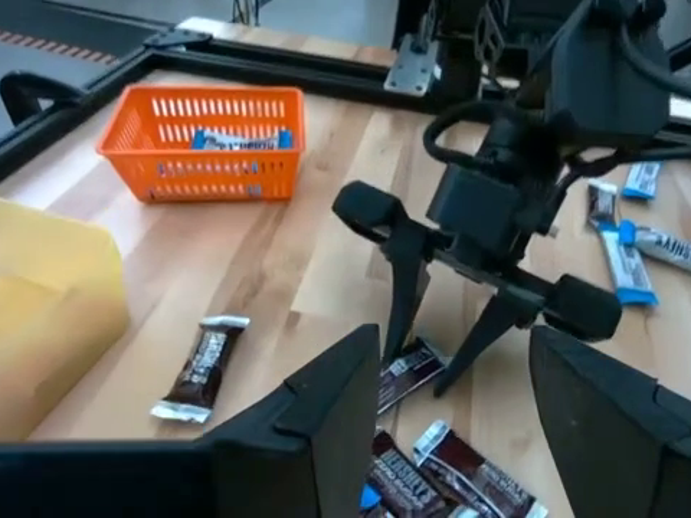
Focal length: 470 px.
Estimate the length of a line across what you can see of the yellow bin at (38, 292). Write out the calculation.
True size ≈ 12.2 cm
Edge pixels: (38, 212), (38, 423)
Apparent size = 423 - 212 = 211 px
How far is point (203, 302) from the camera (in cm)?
32.2
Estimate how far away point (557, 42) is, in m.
0.215
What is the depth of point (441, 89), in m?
0.544
